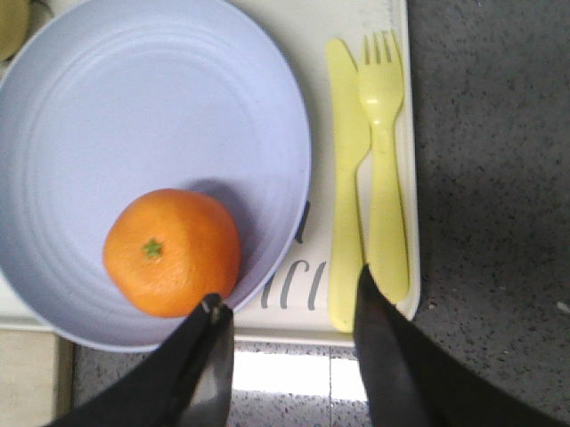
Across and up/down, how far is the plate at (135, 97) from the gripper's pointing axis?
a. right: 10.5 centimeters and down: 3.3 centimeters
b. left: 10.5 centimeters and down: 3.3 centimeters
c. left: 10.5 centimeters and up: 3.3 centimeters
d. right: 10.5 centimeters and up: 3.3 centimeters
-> c
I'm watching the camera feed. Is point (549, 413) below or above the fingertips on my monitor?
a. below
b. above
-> a
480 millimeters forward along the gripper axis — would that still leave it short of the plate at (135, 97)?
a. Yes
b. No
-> b
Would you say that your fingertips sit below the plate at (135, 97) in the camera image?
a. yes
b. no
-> a
